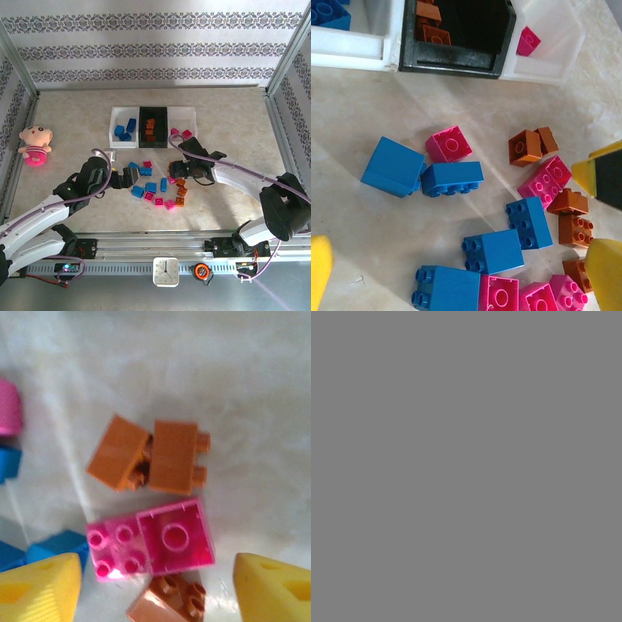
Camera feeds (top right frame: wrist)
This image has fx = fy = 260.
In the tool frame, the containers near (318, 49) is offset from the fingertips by 11.0 cm to the left, 6.1 cm up and 14.3 cm forward.
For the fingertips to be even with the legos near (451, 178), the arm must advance 11.7 cm.
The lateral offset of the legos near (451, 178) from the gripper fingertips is 0.6 cm to the left.
